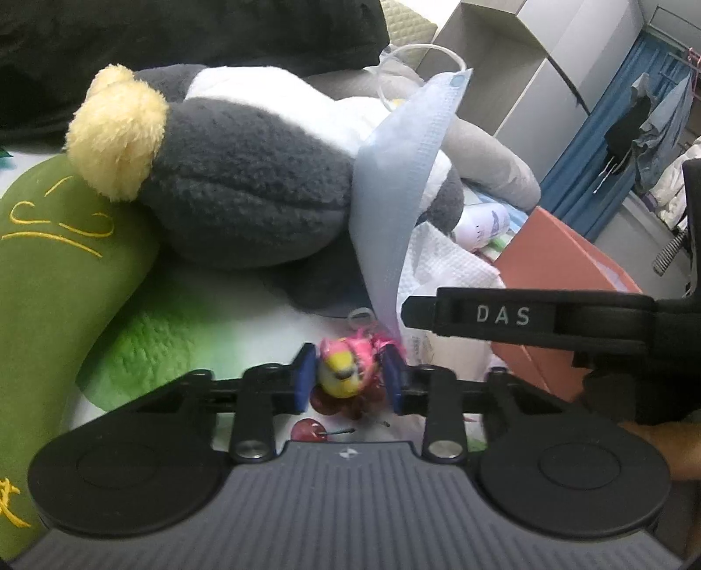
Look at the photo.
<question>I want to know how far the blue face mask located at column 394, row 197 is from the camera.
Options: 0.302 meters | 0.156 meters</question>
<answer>0.156 meters</answer>
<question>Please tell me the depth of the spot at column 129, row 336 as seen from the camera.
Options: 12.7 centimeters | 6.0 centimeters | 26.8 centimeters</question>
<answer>12.7 centimeters</answer>
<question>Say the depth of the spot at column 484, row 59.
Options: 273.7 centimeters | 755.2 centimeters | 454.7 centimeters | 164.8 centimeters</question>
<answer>164.8 centimeters</answer>
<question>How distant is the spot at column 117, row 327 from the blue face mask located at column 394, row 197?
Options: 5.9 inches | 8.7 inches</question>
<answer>5.9 inches</answer>
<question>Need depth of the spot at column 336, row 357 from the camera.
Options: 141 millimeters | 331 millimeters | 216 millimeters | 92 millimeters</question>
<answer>141 millimeters</answer>
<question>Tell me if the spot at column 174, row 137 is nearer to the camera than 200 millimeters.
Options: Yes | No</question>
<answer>Yes</answer>
